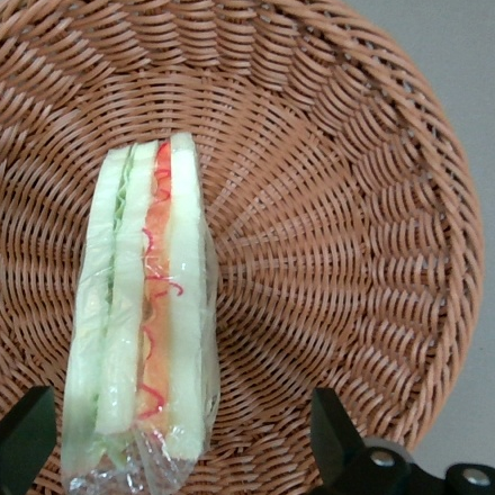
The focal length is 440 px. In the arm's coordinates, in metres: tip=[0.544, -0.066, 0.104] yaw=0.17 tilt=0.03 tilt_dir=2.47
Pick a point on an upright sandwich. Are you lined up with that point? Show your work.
Upright sandwich: pixel (146, 329)
Spot straight below the gripper: (186, 394)
Error right in the image ≈ -0.014 m
Error up in the image ≈ 0.026 m
Image right, in the arm's axes = (cos(yaw), sin(yaw)) = (cos(0.17), sin(0.17)) = (0.986, 0.169)
Image up, in the arm's axes = (-sin(yaw), cos(yaw)) = (-0.169, 0.986)
Move = error right × image right + error up × image up = -0.014 × (0.986, 0.169) + 0.026 × (-0.169, 0.986) = (-0.018, 0.023) m
New position = tip + move = (0.544, -0.066) + (-0.018, 0.023) = (0.526, -0.043) m
Length of the move = √((-0.018)² + 0.023²) = 0.029 m
Lined up (within 0.02 m)? 0.029 ≥ 0.02, so no
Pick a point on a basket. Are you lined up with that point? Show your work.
Basket: pixel (351, 239)
Spot straight below the gripper: (186, 394)
Error right in the image ≈ 0.085 m
Error up in the image ≈ 0.048 m
Image right, in the arm's axes = (cos(yaw), sin(yaw)) = (cos(0.17), sin(0.17)) = (0.986, 0.169)
Image up, in the arm's axes = (-sin(yaw), cos(yaw)) = (-0.169, 0.986)
Move = error right × image right + error up × image up = 0.085 × (0.986, 0.169) + 0.048 × (-0.169, 0.986) = (0.076, 0.062) m
New position = tip + move = (0.544, -0.066) + (0.076, 0.062) = (0.620, -0.004) m
Length of the move = √(0.076² + 0.062²) = 0.098 m
Lined up (within 0.02 m)? 0.098 ≥ 0.02, so no
